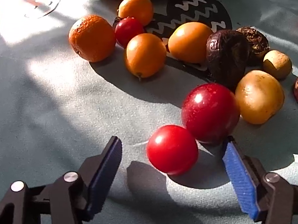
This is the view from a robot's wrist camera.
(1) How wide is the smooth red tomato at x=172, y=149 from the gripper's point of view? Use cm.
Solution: 3.1 cm.
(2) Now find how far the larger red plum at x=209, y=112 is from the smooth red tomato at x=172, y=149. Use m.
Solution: 0.031 m.
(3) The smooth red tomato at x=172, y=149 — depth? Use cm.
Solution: 10.7 cm.
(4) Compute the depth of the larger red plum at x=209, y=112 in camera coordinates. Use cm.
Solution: 11.3 cm.
